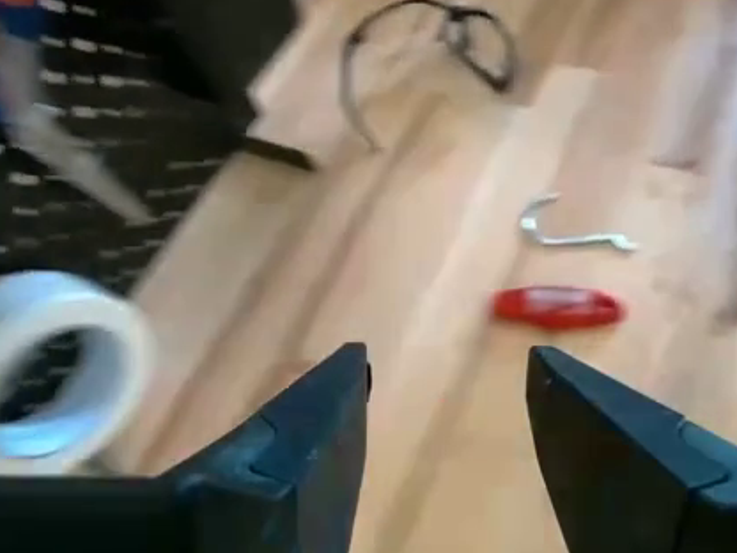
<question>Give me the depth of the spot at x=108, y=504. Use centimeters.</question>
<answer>3.6 centimeters.</answer>
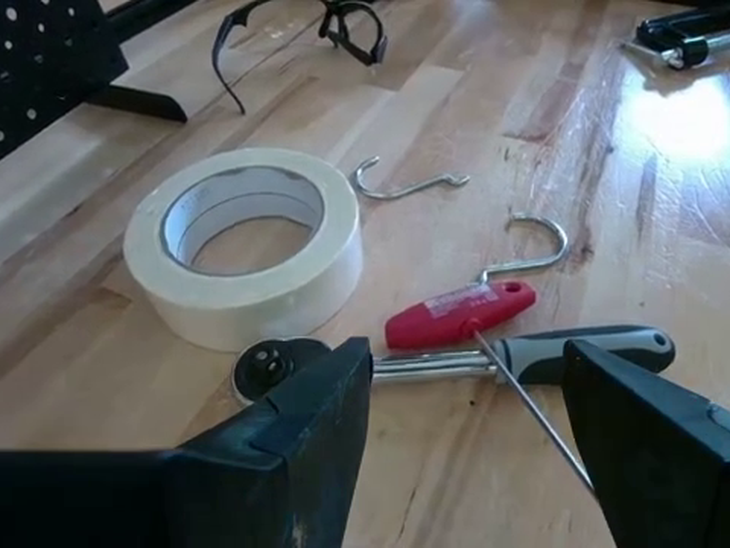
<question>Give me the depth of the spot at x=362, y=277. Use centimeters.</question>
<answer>27.1 centimeters.</answer>
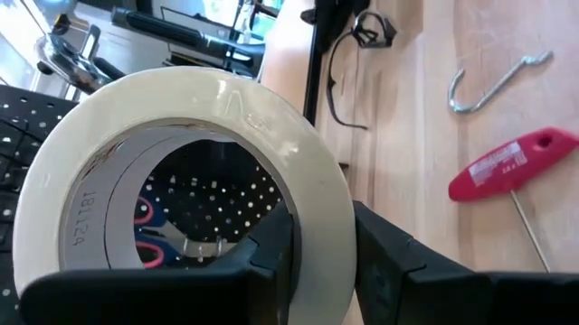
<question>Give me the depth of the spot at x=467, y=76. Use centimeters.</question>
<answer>24.2 centimeters.</answer>
